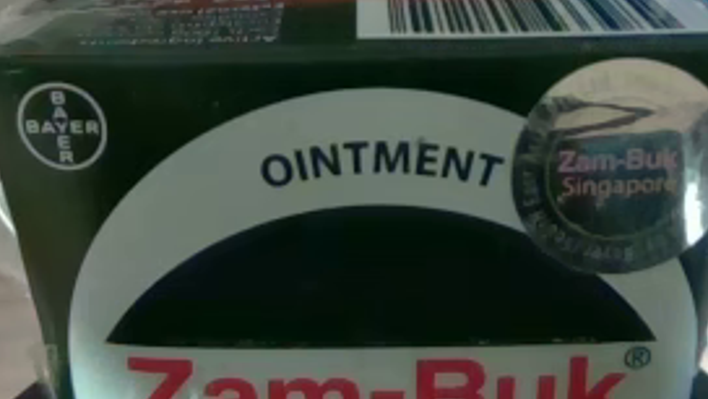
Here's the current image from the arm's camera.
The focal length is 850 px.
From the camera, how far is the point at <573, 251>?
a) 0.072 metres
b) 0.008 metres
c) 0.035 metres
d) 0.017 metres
a
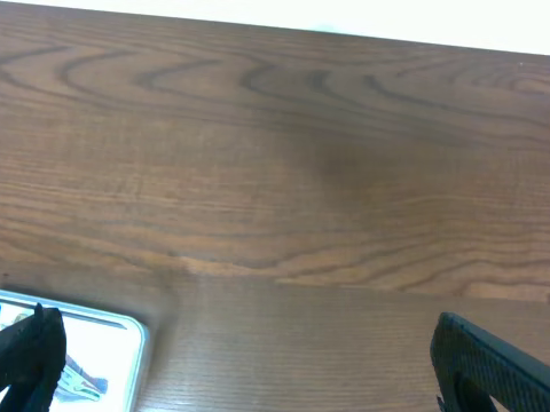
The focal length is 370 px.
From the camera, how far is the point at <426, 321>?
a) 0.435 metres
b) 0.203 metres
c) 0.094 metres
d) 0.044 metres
a
